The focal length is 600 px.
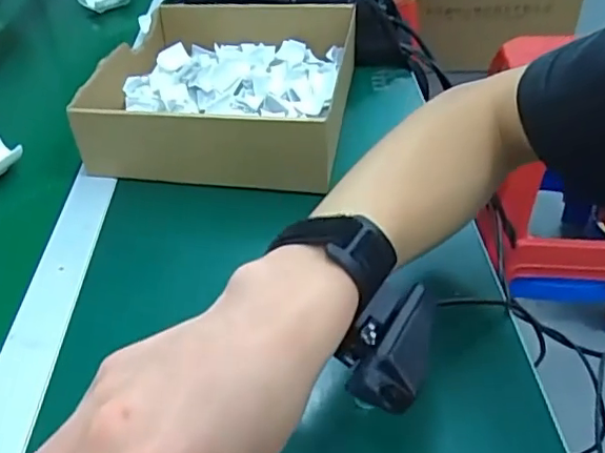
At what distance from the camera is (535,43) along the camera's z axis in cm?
117.3

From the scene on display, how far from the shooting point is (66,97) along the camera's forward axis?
153.1 cm

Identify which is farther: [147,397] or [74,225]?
[74,225]

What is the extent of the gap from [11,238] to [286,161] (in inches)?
11.05

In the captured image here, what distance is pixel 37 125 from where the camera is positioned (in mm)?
1590

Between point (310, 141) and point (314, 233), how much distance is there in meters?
0.190

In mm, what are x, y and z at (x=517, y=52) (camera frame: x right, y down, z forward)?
(393, -325, 1156)

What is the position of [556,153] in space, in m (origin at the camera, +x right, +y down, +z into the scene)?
(0.132, -0.039, 0.335)

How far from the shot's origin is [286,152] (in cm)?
48.3

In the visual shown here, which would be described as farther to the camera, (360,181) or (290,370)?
(360,181)

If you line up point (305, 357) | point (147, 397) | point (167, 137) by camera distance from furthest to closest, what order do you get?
point (167, 137) > point (305, 357) > point (147, 397)

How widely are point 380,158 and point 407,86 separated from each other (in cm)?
30.5

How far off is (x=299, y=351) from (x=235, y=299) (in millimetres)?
39

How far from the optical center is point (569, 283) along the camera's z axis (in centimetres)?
120.3

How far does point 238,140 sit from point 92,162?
0.140 m

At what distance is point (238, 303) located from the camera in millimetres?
273

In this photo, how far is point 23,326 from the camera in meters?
0.407

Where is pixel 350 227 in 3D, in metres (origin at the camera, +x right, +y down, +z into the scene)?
(0.023, 0.000, 0.299)

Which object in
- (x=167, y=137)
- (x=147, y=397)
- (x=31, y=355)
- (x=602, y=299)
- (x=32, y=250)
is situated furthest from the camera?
(x=602, y=299)

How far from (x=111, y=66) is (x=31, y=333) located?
275 millimetres

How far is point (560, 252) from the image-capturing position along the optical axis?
1.163m

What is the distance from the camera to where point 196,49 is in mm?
655

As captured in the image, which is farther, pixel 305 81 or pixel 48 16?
pixel 48 16
